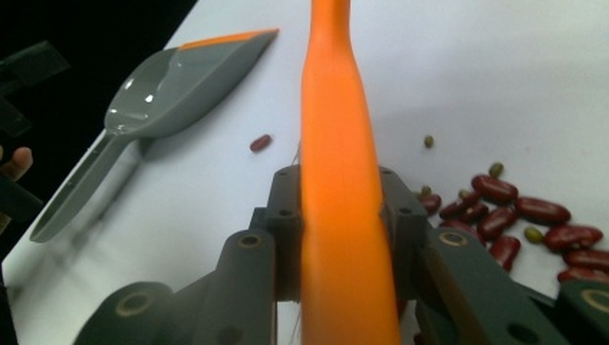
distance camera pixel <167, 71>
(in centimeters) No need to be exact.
37 cm
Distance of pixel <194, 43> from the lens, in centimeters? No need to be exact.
36 cm
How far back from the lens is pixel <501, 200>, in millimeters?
113 mm
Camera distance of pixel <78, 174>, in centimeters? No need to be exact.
26 cm
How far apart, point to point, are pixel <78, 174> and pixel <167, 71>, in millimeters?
161 mm
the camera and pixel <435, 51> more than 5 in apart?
Yes
